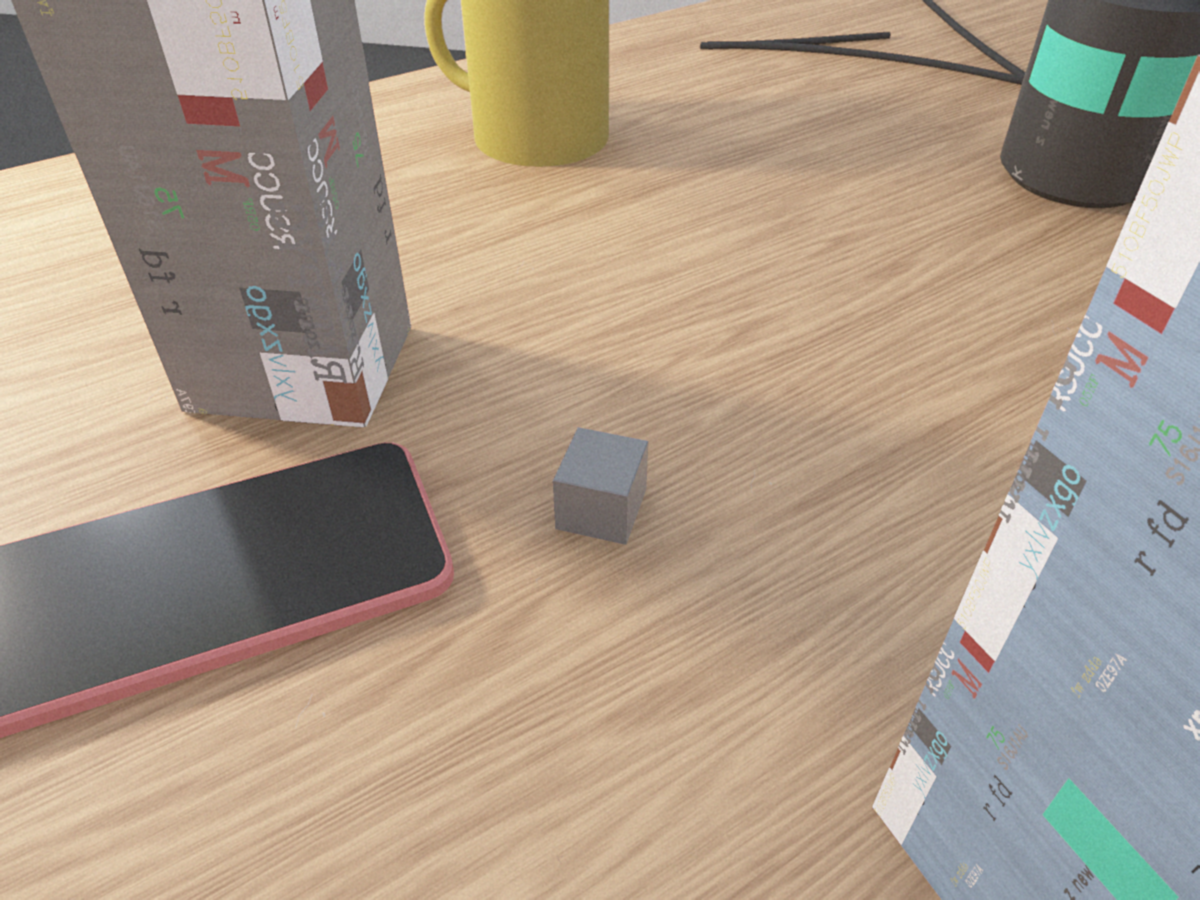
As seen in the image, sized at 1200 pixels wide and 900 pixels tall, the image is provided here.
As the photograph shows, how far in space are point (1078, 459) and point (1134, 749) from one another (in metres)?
0.052

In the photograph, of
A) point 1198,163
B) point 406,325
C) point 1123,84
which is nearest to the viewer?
point 1198,163

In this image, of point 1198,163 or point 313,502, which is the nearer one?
point 1198,163

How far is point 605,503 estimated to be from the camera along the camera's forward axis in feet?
1.005

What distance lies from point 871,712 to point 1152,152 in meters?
0.347

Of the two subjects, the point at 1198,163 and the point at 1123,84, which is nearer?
the point at 1198,163

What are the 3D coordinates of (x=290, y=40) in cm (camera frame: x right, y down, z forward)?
(-9.0, -11.8, 27.0)

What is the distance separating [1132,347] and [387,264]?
291mm

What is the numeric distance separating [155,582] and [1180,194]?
0.289 meters

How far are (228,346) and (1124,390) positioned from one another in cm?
29.6

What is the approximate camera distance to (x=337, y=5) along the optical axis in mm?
301

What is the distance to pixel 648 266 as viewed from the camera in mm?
444

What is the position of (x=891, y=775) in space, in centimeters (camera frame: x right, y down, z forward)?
(7.4, 8.2, 23.6)

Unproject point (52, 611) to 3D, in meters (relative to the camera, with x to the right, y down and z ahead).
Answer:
(-0.169, 0.050, 0.288)

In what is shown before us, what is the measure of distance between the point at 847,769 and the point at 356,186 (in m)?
0.249

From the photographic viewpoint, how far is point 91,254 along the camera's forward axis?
17.81 inches

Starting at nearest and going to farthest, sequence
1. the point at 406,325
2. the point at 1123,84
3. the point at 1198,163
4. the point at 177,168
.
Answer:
the point at 1198,163 → the point at 177,168 → the point at 406,325 → the point at 1123,84

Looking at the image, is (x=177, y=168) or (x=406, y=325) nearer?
(x=177, y=168)

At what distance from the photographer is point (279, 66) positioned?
265 mm

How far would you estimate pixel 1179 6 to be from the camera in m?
0.410

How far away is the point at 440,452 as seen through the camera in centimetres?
35.1

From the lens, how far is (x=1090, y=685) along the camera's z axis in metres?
0.163

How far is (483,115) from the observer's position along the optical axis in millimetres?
511
